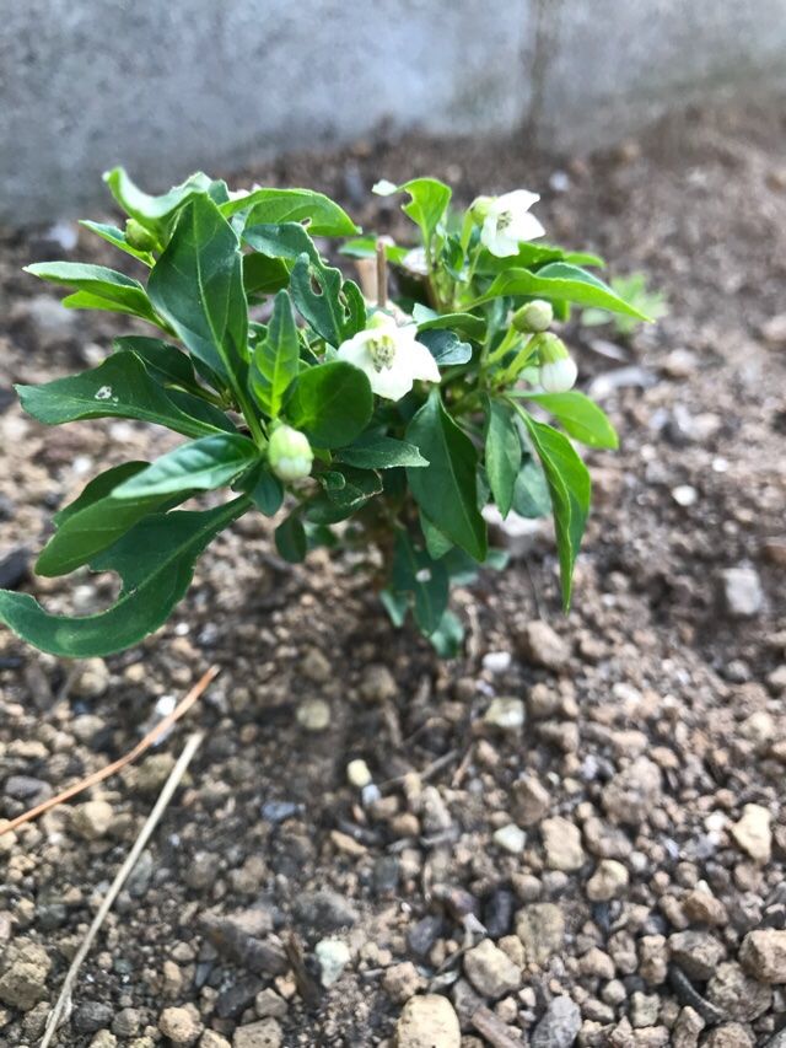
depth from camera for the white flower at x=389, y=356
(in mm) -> 309 mm
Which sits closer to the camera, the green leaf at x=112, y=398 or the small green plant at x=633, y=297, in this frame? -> The green leaf
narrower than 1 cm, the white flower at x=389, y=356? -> No
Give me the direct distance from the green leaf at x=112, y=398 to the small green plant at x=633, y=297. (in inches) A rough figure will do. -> 11 in
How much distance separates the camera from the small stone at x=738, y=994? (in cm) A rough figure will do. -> 35 cm
